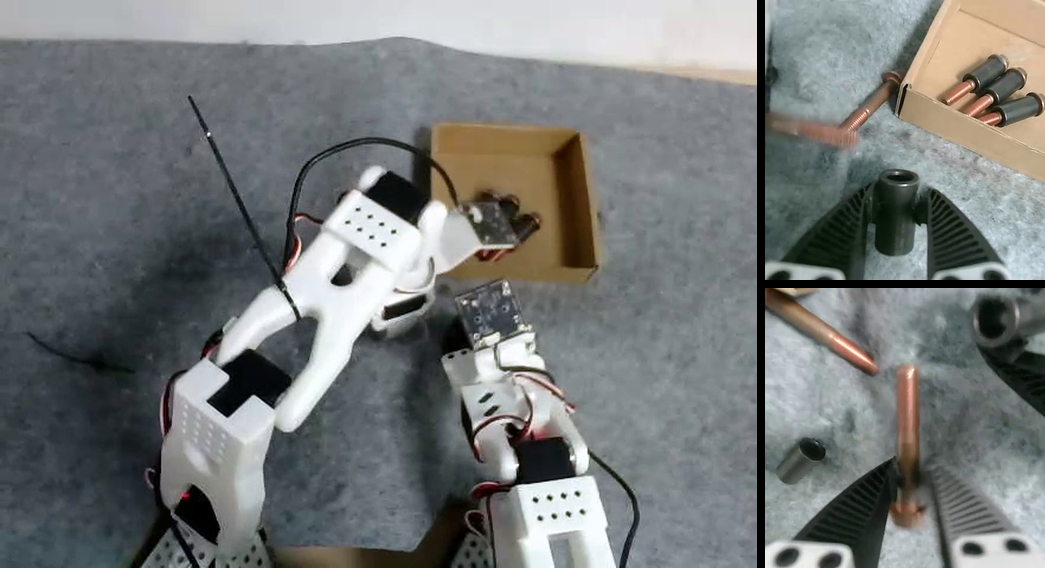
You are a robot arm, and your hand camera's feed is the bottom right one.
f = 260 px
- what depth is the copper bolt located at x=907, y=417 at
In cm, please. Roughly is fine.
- About 13 centimetres.
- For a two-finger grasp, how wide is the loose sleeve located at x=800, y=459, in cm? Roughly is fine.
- 2 centimetres or so.
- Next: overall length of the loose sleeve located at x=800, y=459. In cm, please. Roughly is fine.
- About 4 centimetres, I think.
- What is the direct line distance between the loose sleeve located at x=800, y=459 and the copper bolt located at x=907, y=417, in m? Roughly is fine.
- Estimated: 0.09 metres.
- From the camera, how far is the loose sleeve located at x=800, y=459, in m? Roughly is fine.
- 0.17 metres or so.
